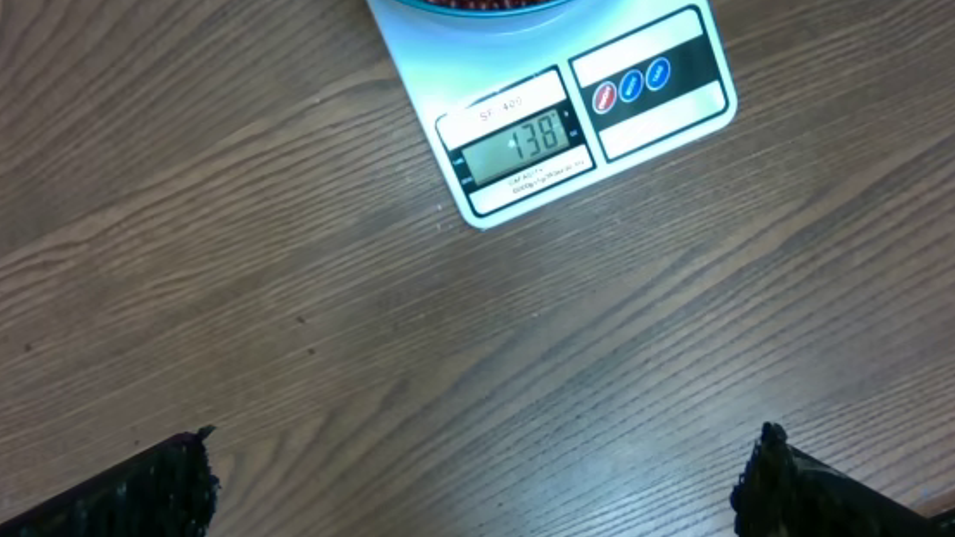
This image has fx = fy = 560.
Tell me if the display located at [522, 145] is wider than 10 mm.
yes

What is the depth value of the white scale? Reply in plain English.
Estimated at 282 mm.

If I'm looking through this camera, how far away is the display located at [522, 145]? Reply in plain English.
Maybe 289 mm.

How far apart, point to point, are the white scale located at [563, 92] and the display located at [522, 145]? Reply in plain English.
Straight line: 33 mm.

